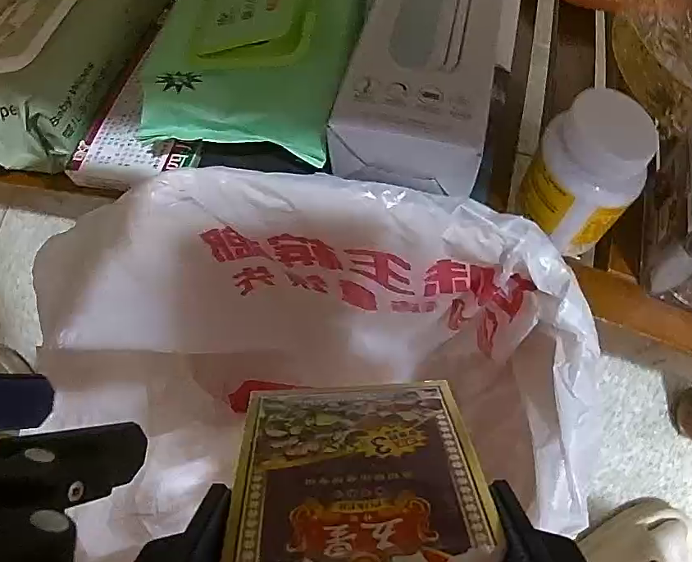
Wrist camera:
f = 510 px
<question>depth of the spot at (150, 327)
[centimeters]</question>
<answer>24 cm</answer>
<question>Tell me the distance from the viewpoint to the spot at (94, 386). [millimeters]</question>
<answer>213 mm</answer>
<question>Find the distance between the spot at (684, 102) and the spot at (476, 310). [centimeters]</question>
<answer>18 cm</answer>
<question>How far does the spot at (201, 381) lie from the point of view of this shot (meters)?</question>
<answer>0.32 m</answer>
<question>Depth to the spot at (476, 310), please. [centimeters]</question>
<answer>25 cm</answer>
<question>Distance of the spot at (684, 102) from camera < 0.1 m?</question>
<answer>no</answer>
